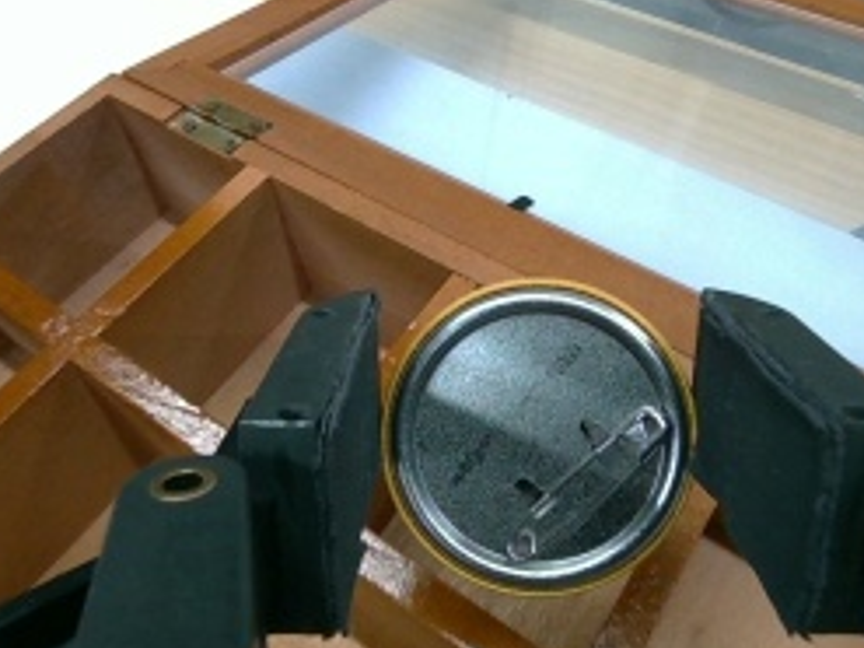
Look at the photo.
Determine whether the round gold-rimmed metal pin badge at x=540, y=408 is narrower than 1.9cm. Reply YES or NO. NO.
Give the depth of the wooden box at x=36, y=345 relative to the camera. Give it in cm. 17.3cm or so.
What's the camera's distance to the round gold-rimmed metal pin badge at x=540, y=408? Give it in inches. Roughly 3.7in.
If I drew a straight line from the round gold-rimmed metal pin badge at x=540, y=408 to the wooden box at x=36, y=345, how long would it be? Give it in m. Estimated: 0.133m.
